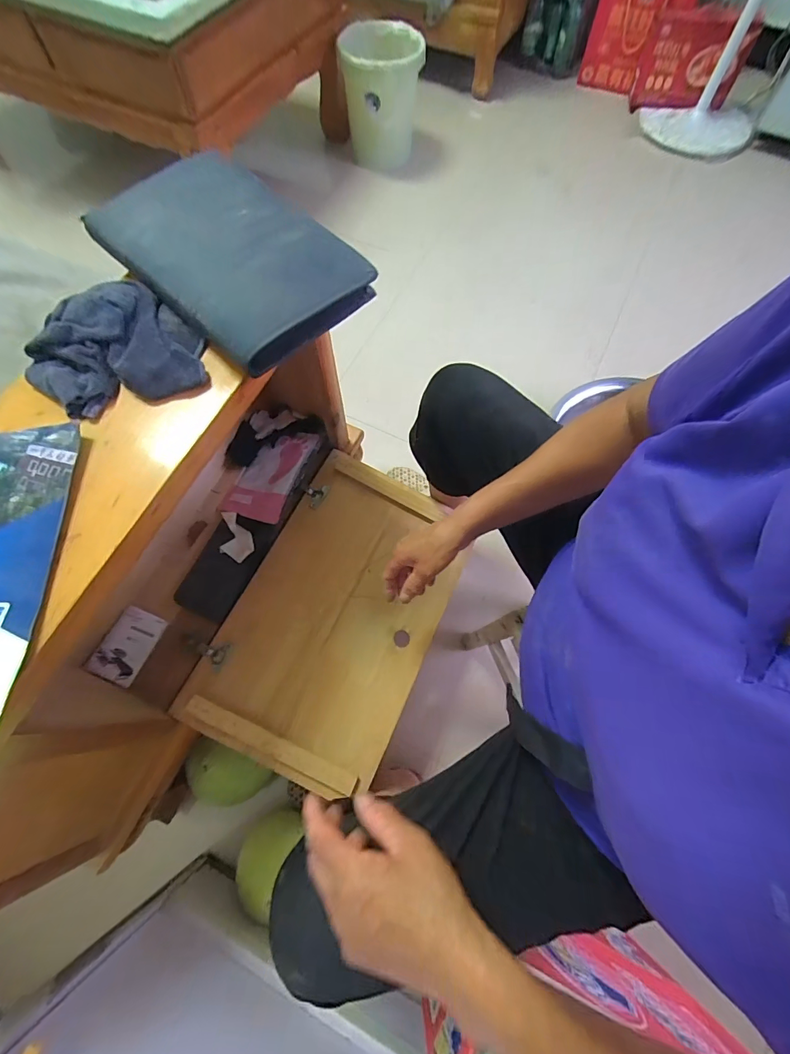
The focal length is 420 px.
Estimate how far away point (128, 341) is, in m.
0.364
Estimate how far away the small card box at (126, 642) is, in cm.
61.2
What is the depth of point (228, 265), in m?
0.394
